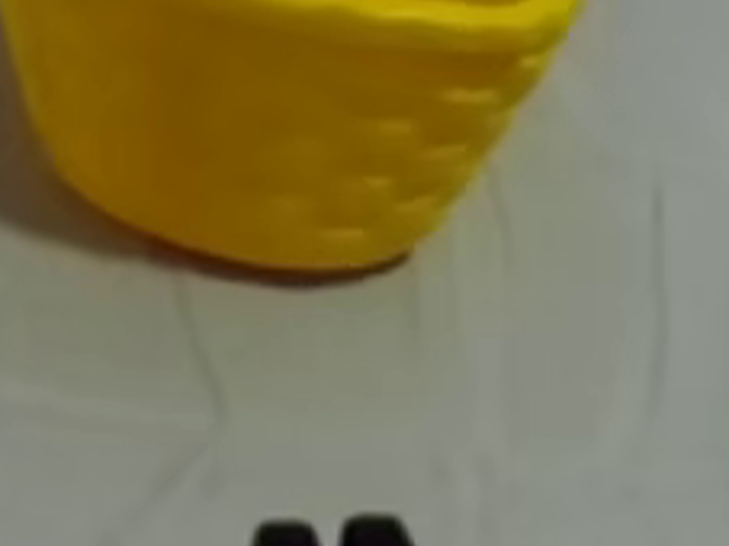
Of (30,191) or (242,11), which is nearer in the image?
(242,11)

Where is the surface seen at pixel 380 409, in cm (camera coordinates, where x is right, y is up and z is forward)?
(0.5, -4.2, 38.3)

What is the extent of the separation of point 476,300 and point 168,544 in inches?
5.90

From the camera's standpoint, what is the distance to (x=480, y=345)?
0.41m

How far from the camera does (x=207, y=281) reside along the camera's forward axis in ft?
1.34

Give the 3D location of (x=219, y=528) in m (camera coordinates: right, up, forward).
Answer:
(-0.040, -0.070, 0.337)

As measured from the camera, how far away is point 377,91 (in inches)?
13.88

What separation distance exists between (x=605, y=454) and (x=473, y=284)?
0.08m

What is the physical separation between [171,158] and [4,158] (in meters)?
0.09

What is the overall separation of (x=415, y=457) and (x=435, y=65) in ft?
0.38

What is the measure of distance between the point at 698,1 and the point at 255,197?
0.34 meters

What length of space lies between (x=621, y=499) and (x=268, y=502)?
0.358 feet

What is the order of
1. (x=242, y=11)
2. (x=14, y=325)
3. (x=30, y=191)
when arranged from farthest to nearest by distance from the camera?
1. (x=30, y=191)
2. (x=14, y=325)
3. (x=242, y=11)

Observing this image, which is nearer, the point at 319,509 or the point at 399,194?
the point at 319,509

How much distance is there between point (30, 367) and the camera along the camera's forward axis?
0.37 meters

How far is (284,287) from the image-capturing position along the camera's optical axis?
41.5 centimetres

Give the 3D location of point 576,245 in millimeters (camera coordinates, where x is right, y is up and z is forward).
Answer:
(79, 10, 463)

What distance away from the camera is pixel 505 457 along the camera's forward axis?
14.82 inches

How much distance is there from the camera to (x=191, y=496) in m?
0.34

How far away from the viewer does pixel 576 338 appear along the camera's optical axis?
1.390 ft

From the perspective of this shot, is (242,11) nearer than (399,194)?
Yes

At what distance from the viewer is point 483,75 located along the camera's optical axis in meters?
0.35

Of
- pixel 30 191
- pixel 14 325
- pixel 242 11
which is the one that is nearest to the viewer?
pixel 242 11
